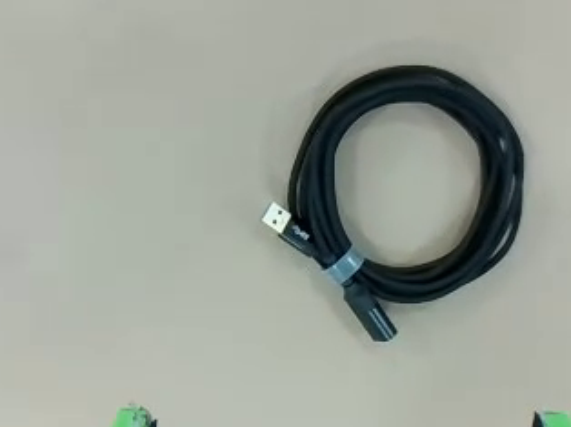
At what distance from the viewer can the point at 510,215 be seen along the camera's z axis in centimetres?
32.9

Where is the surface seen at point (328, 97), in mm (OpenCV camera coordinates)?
(22, -61, 342)

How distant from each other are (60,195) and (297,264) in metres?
0.136

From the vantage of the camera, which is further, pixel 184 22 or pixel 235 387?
pixel 235 387

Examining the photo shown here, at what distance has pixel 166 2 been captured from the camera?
0.337 metres

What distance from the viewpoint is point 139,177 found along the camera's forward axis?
348 millimetres

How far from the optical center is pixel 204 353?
0.358m

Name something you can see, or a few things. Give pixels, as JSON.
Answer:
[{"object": "cable", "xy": [500, 193]}]

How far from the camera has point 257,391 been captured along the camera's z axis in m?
0.361

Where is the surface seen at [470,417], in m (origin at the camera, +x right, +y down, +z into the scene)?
(0.108, 0.119, 0.362)

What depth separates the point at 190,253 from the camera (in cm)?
35.2

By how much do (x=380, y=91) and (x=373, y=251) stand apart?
0.086 metres

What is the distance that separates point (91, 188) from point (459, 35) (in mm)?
214

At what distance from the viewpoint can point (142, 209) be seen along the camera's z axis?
35.0 cm

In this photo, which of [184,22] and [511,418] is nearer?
[184,22]

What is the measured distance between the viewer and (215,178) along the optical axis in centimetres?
34.7

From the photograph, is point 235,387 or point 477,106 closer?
point 477,106

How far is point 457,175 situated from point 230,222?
12.5 centimetres
